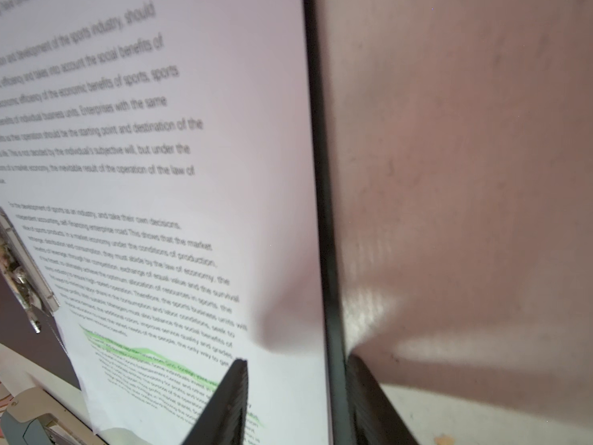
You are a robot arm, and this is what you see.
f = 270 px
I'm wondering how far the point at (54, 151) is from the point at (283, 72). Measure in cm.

10.6 centimetres.

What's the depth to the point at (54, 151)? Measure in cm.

10.7 centimetres.

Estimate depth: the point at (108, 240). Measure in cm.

11.9 centimetres.

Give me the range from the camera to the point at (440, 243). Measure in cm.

6.6 centimetres.

